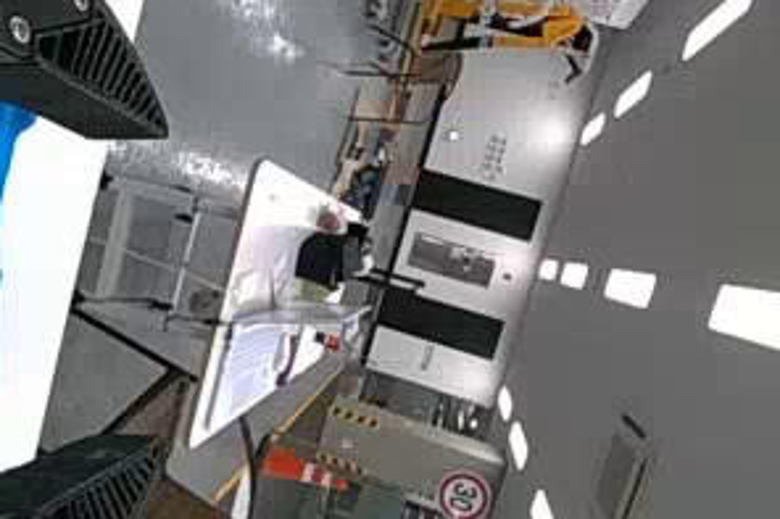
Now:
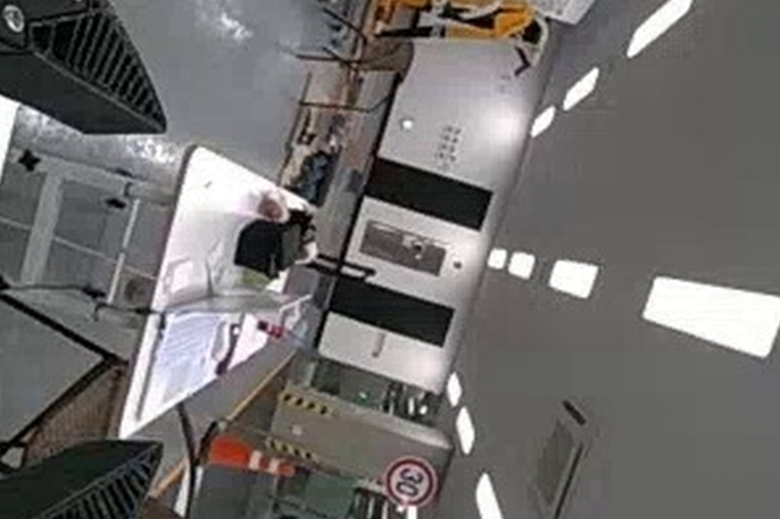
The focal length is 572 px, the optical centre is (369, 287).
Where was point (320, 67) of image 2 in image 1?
[368, 82]
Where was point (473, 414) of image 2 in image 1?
[525, 429]
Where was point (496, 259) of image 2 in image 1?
[547, 270]
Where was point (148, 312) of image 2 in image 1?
[217, 322]
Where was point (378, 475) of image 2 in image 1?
[429, 489]
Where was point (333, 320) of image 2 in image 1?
[382, 333]
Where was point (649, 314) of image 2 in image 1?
[715, 324]
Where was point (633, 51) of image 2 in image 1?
[688, 54]
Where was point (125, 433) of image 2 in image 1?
[194, 441]
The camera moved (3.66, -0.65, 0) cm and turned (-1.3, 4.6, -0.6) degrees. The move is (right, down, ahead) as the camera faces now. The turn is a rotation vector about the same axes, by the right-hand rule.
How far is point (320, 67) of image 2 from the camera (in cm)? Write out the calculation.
Same point in image 1: (368, 82)
Lens distortion: small
With the camera's turn undone = (368, 82) rotated by (1.3, -4.6, 0.6) degrees = (324, 66)
Parallax in x = 324 - 320 = 4 px, too small to triangulate
Depth ≈ 461.9 cm
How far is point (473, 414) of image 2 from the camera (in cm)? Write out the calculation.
Same point in image 1: (525, 429)
Lens distortion: small
With the camera's turn undone = (525, 429) rotated by (1.3, -4.6, 0.6) degrees = (475, 414)
Parallax in x = 475 - 473 = 2 px, too small to triangulate
Depth ≈ 741.2 cm
